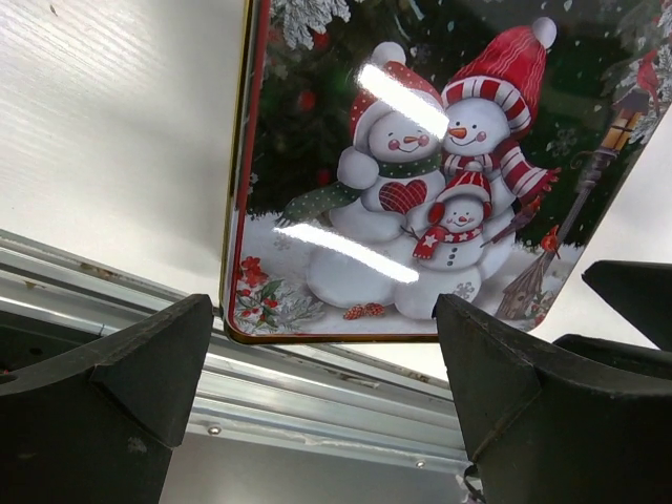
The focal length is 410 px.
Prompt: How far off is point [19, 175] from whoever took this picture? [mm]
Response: 182 millimetres

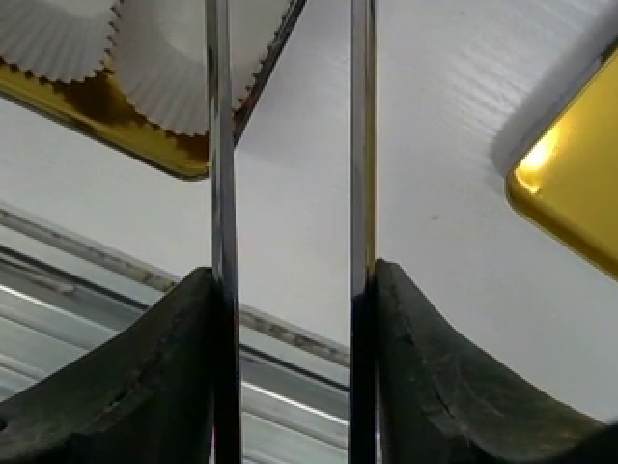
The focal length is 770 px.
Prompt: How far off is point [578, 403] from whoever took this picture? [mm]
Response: 363 millimetres

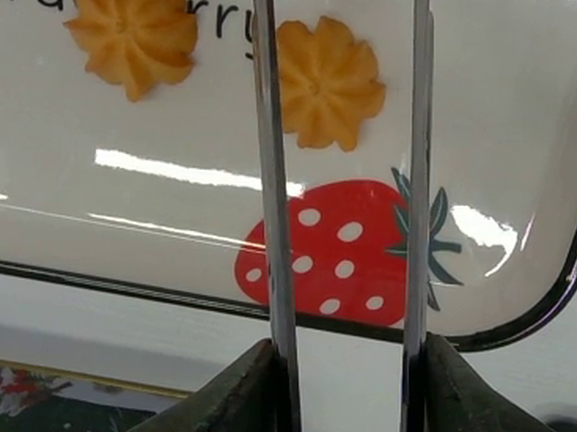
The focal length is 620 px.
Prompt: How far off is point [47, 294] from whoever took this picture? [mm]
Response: 273 millimetres

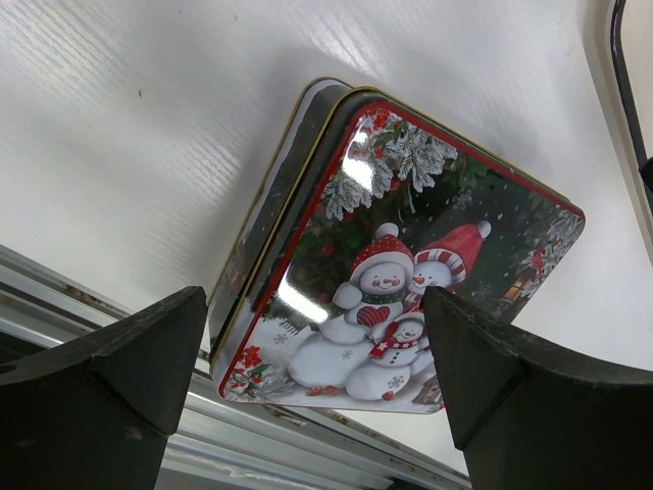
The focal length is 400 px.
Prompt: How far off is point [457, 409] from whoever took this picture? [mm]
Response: 115 millimetres

